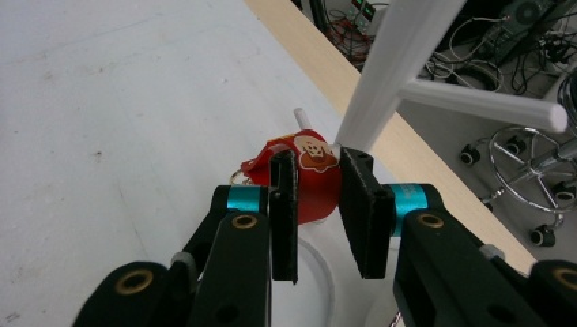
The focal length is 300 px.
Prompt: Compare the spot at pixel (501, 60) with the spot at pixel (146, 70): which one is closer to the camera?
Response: the spot at pixel (146, 70)

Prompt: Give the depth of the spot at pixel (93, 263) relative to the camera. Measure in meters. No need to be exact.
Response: around 0.24 meters

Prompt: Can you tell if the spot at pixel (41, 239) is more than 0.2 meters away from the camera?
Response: yep

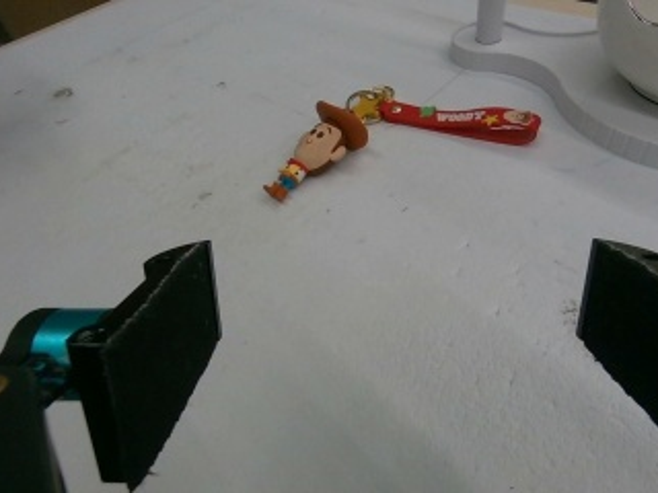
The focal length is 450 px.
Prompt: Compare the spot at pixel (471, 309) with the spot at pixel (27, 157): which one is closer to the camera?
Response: the spot at pixel (471, 309)

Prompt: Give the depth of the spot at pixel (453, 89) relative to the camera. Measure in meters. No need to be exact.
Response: around 0.32 meters

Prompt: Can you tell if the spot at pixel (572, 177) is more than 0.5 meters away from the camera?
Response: nope

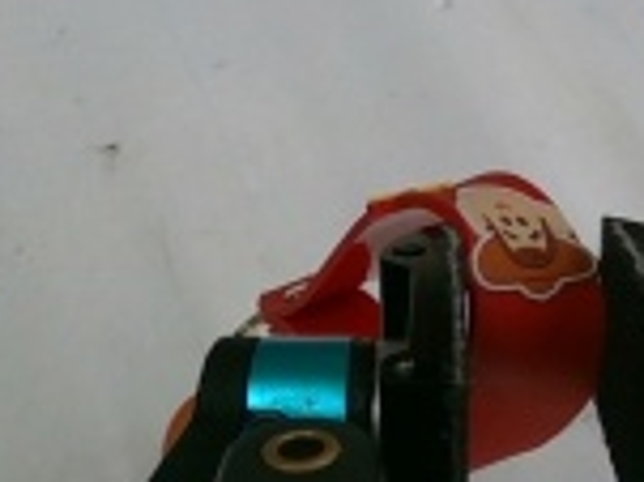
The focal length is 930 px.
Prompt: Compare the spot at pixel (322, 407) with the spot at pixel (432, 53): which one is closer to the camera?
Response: the spot at pixel (322, 407)

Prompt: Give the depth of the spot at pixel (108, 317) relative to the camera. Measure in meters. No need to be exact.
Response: around 0.32 meters

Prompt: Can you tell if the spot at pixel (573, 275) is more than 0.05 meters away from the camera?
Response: yep

